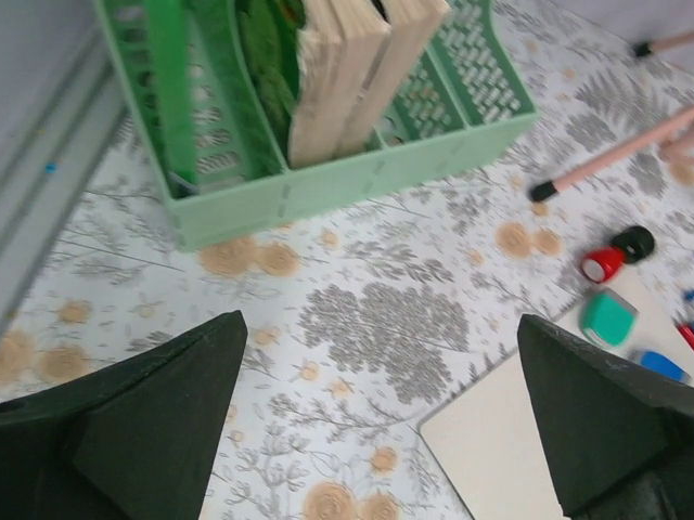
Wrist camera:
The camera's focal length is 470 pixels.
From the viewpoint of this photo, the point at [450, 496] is 37.4 cm away.
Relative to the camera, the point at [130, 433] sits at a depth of 8.7 cm.
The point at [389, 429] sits 38.2 cm from the camera.
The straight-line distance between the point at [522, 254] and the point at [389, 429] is 22.2 cm.
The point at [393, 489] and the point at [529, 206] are 31.3 cm apart.
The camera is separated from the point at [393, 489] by 36.8 cm.
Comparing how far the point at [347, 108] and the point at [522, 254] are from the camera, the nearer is the point at [347, 108].
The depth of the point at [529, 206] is 48.7 cm.
